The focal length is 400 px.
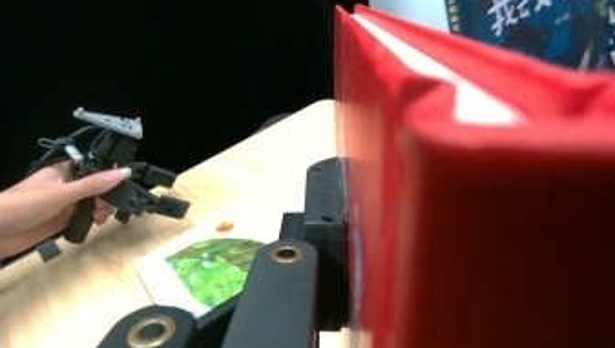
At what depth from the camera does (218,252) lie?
1.455ft

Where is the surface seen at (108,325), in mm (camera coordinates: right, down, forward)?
(-193, 147, 397)

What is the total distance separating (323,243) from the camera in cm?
9.3

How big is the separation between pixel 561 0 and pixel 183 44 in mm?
1440

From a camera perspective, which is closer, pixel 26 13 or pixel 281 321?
pixel 281 321

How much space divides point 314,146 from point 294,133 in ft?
0.227

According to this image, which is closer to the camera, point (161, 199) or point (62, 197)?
point (62, 197)

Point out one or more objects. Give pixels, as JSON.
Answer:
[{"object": "red book", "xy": [526, 221]}]

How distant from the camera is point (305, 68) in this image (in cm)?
180.8

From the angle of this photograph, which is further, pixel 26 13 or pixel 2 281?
pixel 26 13

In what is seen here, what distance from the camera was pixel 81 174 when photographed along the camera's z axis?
0.461m

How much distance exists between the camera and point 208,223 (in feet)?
1.673

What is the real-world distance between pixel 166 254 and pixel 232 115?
1363 millimetres

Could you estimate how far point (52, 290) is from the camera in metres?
0.459

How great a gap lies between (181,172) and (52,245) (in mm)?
1138

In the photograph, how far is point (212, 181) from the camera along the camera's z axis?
0.600m

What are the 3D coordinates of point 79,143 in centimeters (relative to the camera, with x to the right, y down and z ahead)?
(-26.5, -3.7, 47.4)

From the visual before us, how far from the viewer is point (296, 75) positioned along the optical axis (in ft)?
6.077
